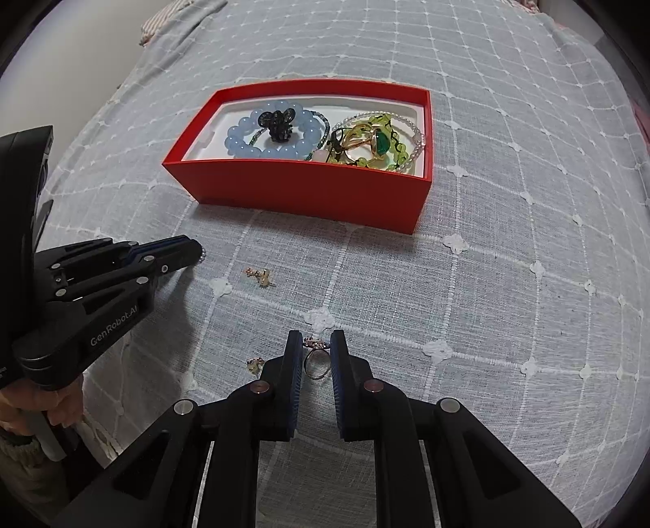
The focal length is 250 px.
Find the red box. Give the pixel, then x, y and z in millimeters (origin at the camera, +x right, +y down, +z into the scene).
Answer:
(300,191), at (-11, -51, 147)

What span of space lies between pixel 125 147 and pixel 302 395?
437 mm

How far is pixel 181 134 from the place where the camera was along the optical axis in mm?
154

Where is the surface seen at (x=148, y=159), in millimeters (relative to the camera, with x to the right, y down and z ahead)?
(-216, -147, 240)

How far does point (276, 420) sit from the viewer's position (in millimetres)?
66

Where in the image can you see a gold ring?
[319, 348]

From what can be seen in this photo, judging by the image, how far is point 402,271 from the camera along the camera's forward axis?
14.8 cm

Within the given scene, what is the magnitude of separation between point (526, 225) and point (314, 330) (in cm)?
18.1

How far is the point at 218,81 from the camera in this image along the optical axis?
11.48 inches

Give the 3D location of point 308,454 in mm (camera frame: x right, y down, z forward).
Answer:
(-6, 103, 116)

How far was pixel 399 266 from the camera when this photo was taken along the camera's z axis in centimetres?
15.0

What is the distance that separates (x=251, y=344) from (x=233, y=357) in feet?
0.05

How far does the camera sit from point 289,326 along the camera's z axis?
0.486 feet

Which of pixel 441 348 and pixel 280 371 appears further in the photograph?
pixel 441 348

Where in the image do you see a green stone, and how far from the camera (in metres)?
[380,143], 0.130 metres

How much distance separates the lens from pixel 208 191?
0.576 ft

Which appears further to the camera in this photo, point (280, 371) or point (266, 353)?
point (266, 353)

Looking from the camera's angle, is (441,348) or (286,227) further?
(286,227)

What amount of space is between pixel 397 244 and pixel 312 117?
0.349 ft

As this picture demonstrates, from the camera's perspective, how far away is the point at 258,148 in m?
0.16
